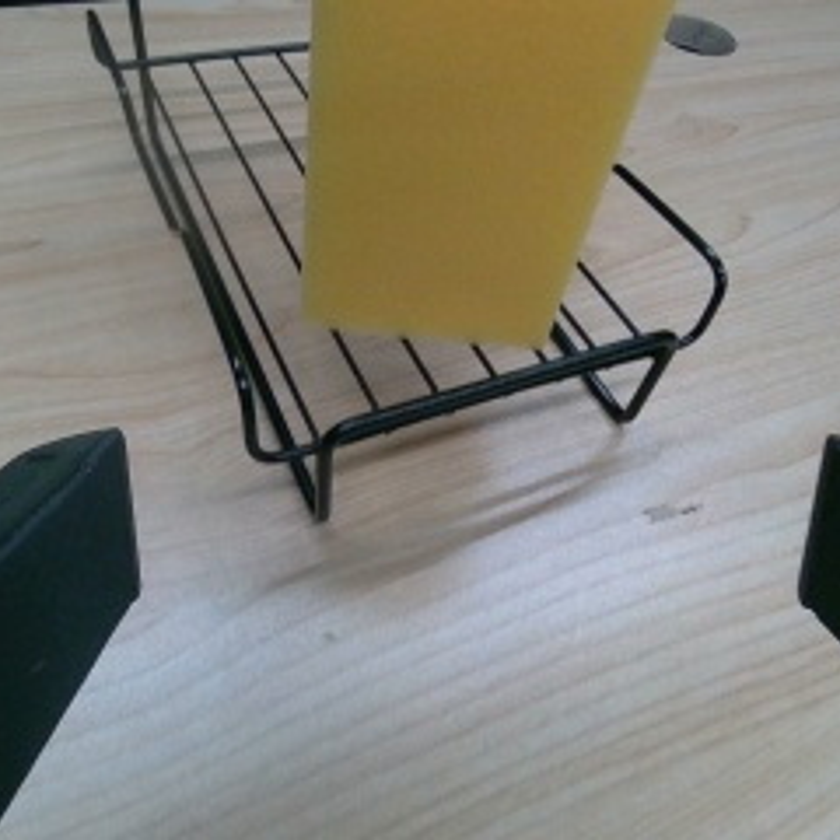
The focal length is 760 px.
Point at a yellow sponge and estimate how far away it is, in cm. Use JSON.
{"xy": [477, 92], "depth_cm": 15.9}
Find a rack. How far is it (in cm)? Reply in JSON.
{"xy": [334, 386], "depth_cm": 24.5}
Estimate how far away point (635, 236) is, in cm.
31.4
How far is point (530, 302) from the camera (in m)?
0.199
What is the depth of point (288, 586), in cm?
20.2
